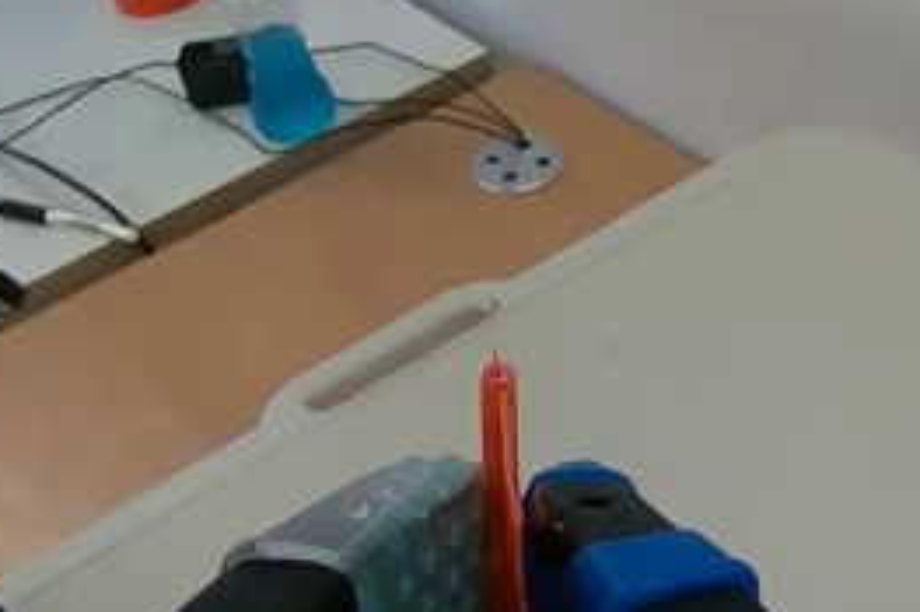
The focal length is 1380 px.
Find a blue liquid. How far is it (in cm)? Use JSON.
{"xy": [288, 96], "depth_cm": 113.3}
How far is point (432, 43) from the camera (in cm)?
123.0
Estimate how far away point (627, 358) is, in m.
0.615
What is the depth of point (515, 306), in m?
0.645
